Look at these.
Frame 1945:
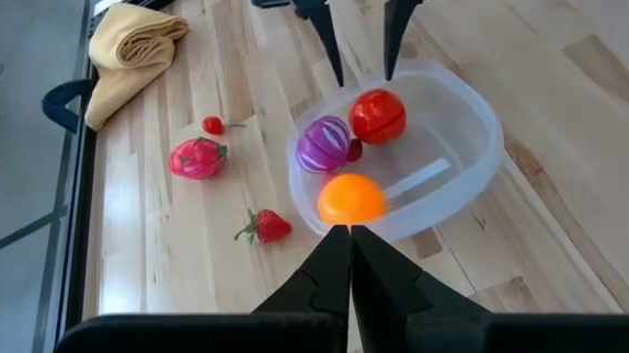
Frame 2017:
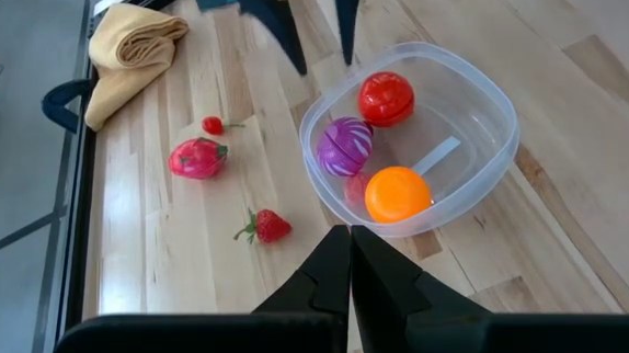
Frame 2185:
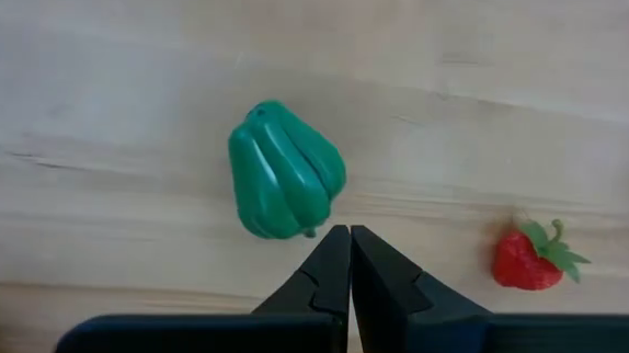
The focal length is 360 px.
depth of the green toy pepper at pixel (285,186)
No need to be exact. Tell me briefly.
About 13 cm.
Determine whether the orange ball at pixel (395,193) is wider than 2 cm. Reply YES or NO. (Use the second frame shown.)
YES
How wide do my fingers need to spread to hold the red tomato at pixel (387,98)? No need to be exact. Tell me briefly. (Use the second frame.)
5 cm
